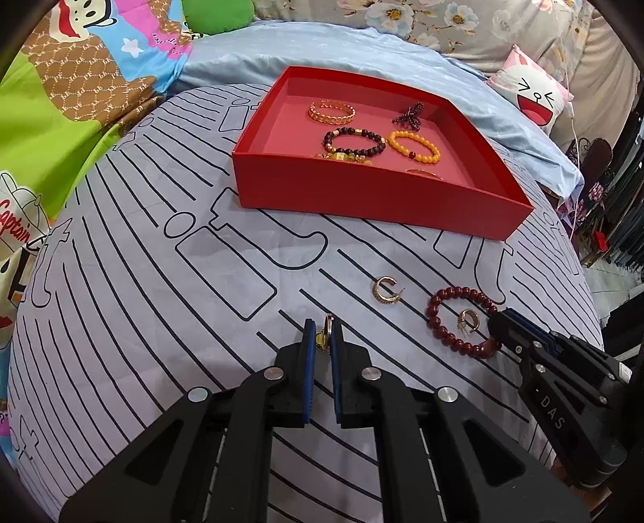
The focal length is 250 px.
the surface at (379,406)–the surface at (219,62) distance (m): 0.54
the surface at (323,314) farther than the surface at (341,367) by (m): 0.06
the surface at (219,62) camera depth (m): 0.33
depth order the surface at (484,402) vs the surface at (379,406) - farther: surface at (484,402)
the surface at (482,349) or the surface at (523,159) farther away: surface at (523,159)
est. distance the surface at (482,349) to the surface at (341,367) (m): 0.12
the surface at (523,159) → the surface at (323,314) length (m): 0.65
